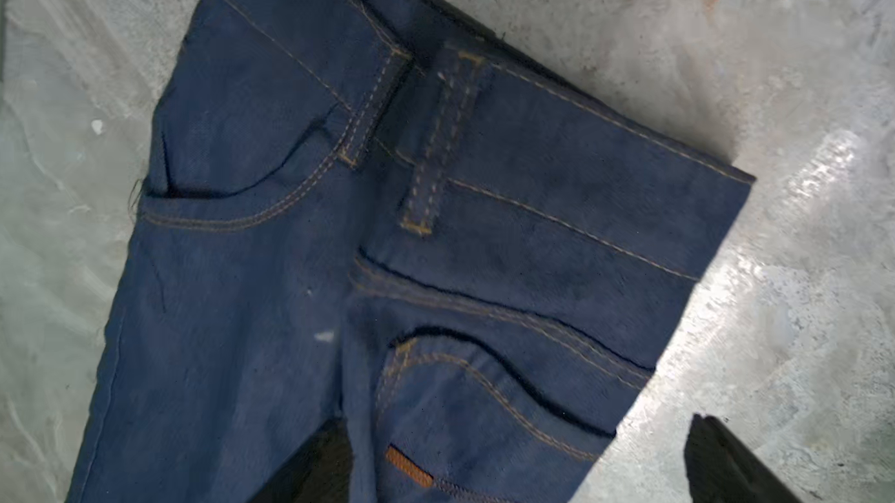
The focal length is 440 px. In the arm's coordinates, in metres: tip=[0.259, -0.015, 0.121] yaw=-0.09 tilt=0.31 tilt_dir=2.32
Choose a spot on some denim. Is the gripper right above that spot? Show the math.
Denim: at (514, 218)
Where the gripper would land: (564, 258)
Gap right in the image: about -0.021 m
Gap up in the image: about 0.015 m
Image right, in the arm's axes = (cos(yaw), sin(yaw)) = (cos(-0.09), sin(-0.09)) = (0.996, -0.090)
Image up, in the arm's axes = (-sin(yaw), cos(yaw)) = (0.090, 0.996)
Move = gap right * image right + gap up * image up = -0.021 * (0.996, -0.090) + 0.015 * (0.090, 0.996) = (-0.020, 0.017) m
New position = tip + move = (0.259, -0.015) + (-0.020, 0.017) = (0.239, 0.002) m
Length of the move = sqrt((-0.020)^2 + 0.017^2) = 0.026 m
Lined up (within 0.02 m)? 0.026 >= 0.02, so no
